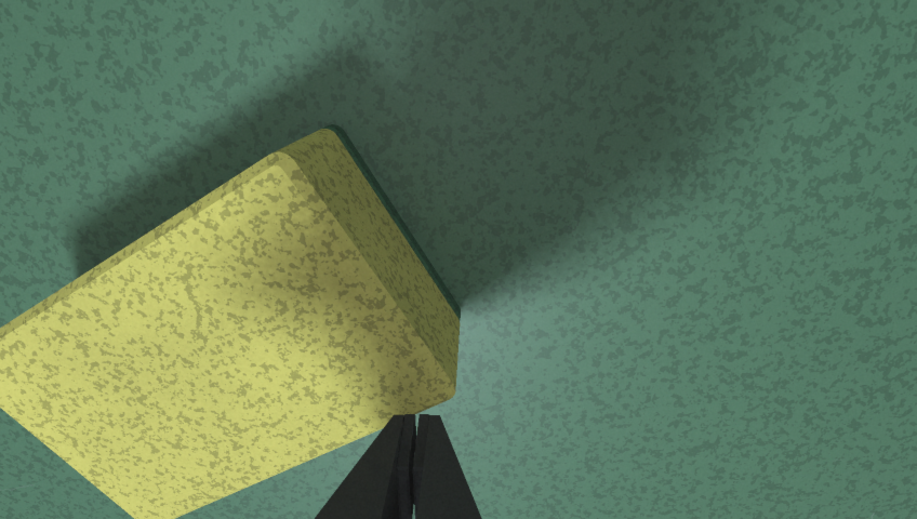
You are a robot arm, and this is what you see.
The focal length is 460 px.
| the sponge left-right relation to gripper | Left. |
| the spot at pixel (496, 498) left-right relation to gripper | Right. |
| the spot at pixel (282, 114) left-right relation to gripper | Left. |
| the spot at pixel (475, 431) left-right relation to gripper | Right. |
